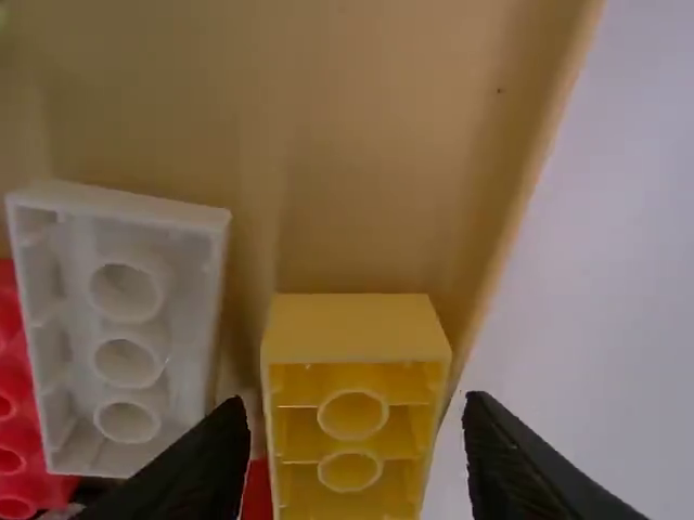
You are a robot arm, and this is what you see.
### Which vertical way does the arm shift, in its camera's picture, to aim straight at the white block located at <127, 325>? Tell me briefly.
Up, in the camera frame.

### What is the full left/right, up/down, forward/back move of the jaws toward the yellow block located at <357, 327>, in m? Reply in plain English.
To get to the yellow block located at <357, 327>: 0.000 m to the left, 0.029 m up and 0.007 m back.

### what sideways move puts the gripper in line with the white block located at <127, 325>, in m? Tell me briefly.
About 0.044 m to the left.

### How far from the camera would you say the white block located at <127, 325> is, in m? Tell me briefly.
The white block located at <127, 325> sits about 0.080 m away.

